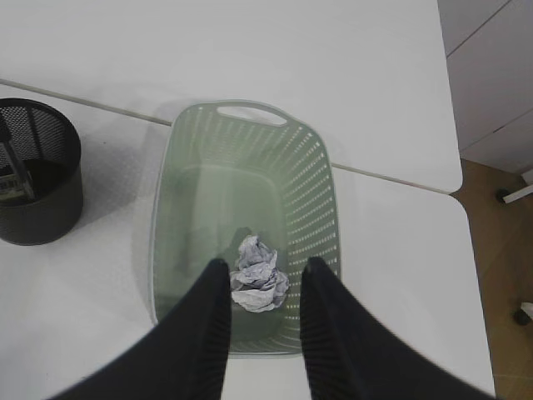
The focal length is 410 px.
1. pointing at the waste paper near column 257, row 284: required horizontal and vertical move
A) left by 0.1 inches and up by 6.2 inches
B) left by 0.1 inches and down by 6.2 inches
B)
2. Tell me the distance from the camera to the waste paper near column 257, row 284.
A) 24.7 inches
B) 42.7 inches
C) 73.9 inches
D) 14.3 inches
D)
